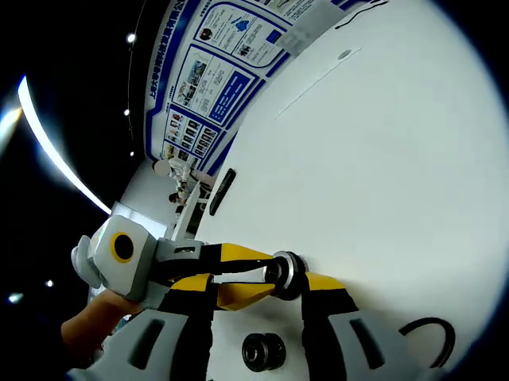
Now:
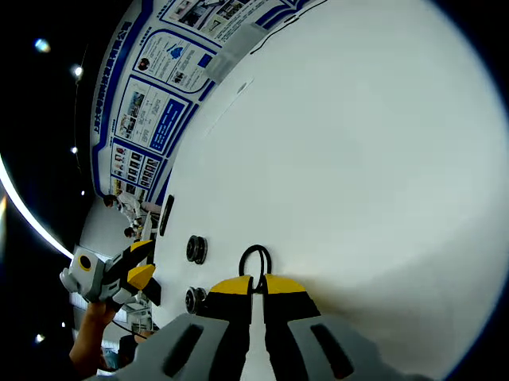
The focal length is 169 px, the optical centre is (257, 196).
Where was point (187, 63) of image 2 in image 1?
[254, 36]
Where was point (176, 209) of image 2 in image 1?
[235, 186]
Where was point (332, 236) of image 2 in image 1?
out of view
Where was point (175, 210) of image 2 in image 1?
[234, 187]
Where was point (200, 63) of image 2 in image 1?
[268, 39]
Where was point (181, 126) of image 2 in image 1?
[245, 100]
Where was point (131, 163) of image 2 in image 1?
[187, 130]
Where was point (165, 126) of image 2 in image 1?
[227, 98]
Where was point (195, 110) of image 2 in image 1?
[261, 85]
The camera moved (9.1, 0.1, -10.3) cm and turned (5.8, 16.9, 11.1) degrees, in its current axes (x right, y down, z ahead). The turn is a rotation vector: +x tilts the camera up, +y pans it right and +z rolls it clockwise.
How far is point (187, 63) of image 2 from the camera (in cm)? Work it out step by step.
Match in image 1: (254, 36)
Lens distortion: too large to triangulate
Depth by eye ≈ 142.3 cm
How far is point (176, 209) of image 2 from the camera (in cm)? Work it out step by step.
Match in image 1: (235, 186)
Lens distortion: too large to triangulate
Depth by eye ≈ 48.3 cm
